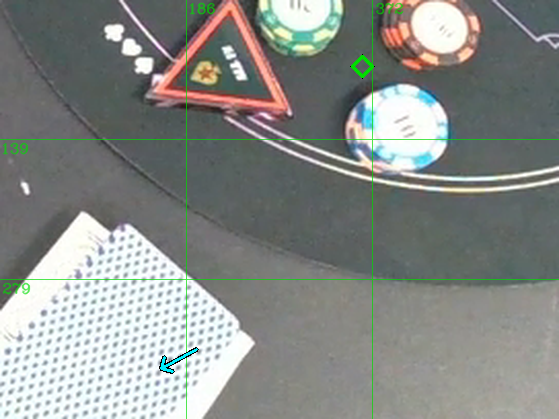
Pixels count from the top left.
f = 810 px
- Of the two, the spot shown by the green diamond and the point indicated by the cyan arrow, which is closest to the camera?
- The point indicated by the cyan arrow.
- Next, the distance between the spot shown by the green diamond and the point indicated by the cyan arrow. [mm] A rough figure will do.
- About 174 millimeters.
